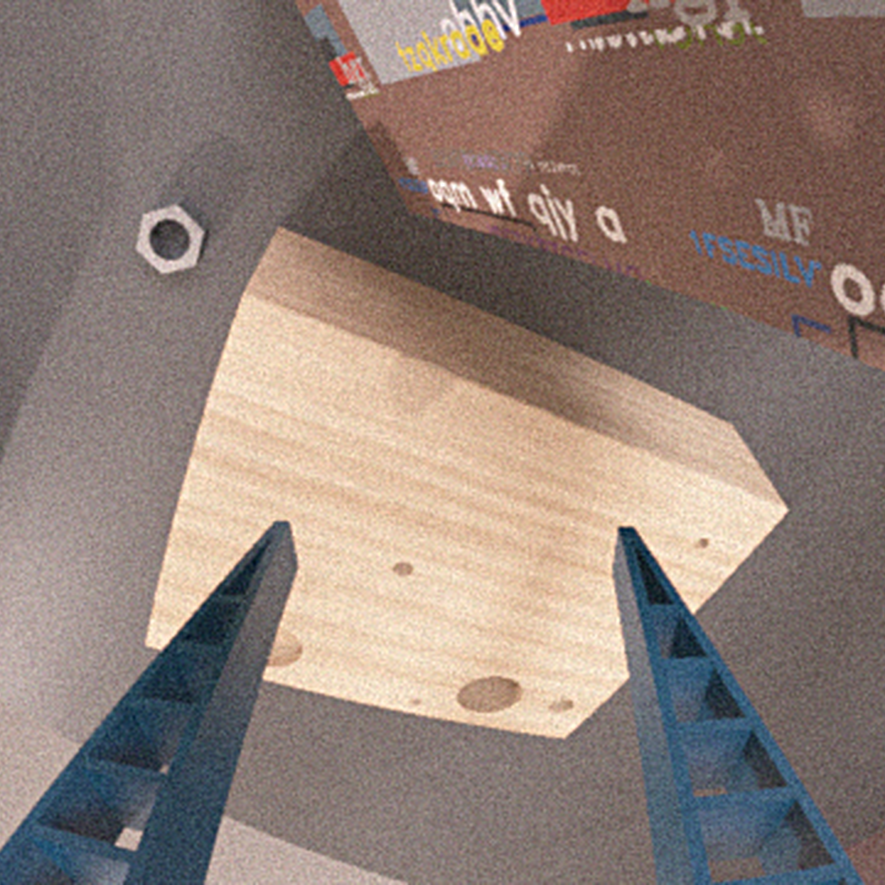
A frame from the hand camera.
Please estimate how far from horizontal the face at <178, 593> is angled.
0°
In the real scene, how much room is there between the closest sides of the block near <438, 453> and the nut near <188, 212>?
0.016 m
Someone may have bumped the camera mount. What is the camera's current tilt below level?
54°
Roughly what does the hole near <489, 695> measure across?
0.022 m
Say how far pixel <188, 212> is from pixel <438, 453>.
0.083 m
